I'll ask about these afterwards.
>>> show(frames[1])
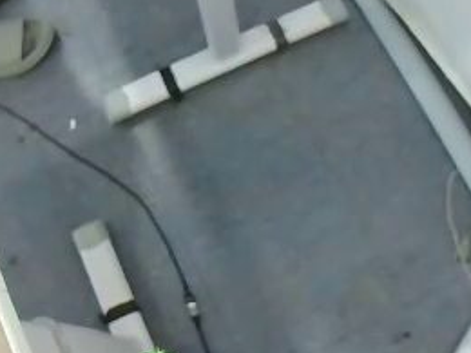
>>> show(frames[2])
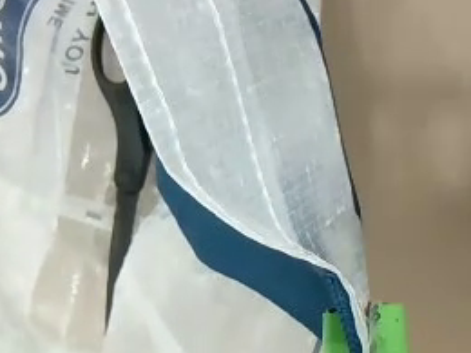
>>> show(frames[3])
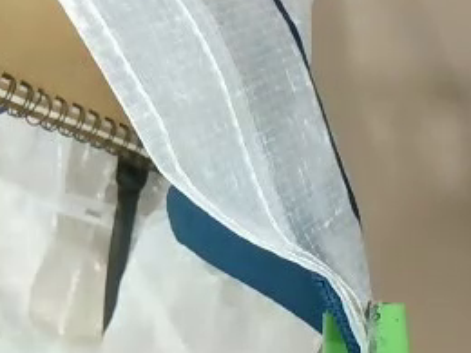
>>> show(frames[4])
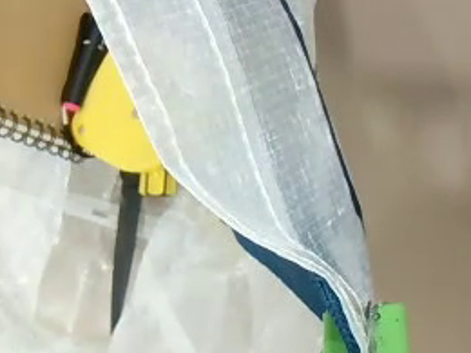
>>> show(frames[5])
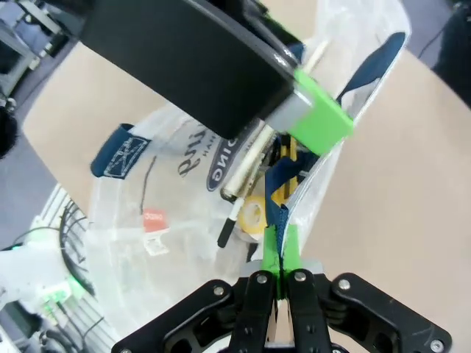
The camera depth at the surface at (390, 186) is 0.37 m.
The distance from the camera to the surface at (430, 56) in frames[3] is 0.34 m.
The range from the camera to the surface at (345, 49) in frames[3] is 0.36 m.
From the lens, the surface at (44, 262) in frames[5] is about 0.51 m away.
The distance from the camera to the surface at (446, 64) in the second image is 0.34 m.
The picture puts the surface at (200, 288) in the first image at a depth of 1.30 m.
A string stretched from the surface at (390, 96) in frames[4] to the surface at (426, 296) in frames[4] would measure 0.11 m.
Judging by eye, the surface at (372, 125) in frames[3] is 0.35 m from the camera.
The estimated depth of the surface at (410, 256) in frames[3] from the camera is 0.34 m.
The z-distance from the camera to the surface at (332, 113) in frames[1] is 1.42 m.
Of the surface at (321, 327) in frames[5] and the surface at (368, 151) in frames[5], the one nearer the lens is the surface at (321, 327) in frames[5].
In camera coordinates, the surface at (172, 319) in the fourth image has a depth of 0.37 m.
